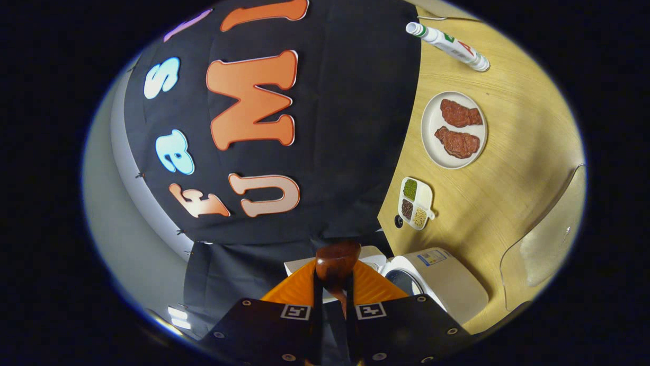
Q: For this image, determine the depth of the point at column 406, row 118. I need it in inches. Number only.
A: 21.1
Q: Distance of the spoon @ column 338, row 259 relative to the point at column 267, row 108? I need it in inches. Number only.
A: 20.5
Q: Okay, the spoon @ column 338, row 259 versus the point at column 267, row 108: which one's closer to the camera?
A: spoon @ column 338, row 259
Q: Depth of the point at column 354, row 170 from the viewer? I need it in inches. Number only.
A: 27.8
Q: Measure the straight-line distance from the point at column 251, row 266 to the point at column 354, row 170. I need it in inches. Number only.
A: 40.8
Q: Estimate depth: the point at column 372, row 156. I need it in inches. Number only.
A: 26.0
